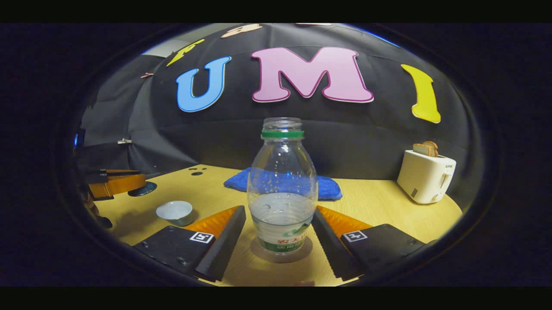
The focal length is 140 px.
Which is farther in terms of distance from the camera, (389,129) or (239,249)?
(389,129)

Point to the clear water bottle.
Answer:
[282, 190]

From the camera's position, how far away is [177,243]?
0.059 metres

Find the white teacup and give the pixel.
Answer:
(174, 212)

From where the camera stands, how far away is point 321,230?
106 mm

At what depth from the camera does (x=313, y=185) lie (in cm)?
12.6

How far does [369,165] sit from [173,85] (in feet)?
3.744

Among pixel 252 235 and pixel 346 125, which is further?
pixel 346 125

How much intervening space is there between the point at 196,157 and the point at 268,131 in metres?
0.741

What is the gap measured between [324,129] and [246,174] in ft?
1.160

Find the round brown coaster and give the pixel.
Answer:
[283,259]

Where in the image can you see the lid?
[142, 188]

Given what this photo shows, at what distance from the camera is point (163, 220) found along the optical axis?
0.785 feet

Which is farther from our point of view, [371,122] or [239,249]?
[371,122]

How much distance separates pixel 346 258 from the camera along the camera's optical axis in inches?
2.27

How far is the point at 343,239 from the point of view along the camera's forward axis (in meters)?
0.076

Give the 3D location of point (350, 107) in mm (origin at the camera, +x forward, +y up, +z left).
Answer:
(425, 257, -287)

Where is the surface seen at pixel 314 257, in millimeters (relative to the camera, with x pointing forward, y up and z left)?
(174, -159, -66)

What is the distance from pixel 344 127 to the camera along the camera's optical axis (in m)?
0.463

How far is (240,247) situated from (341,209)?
0.835 feet

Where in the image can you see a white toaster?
[424,176]

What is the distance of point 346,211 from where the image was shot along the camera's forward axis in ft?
0.993
